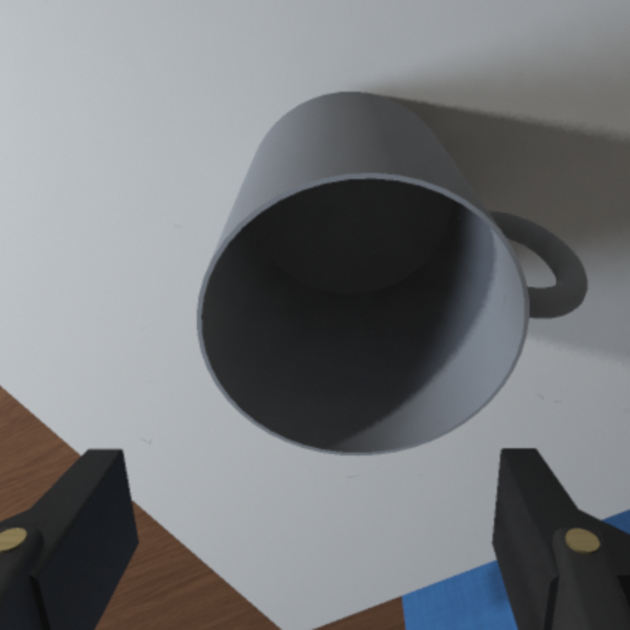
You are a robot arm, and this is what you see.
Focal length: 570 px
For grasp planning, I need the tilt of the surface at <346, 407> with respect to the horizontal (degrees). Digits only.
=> 90
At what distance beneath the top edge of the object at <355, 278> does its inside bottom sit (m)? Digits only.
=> 0.103
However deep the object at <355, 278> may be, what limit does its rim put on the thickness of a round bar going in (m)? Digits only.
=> 0.090
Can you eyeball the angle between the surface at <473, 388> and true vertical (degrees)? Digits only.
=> 0
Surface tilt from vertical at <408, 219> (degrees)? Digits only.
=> 90
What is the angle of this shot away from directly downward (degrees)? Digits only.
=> 31
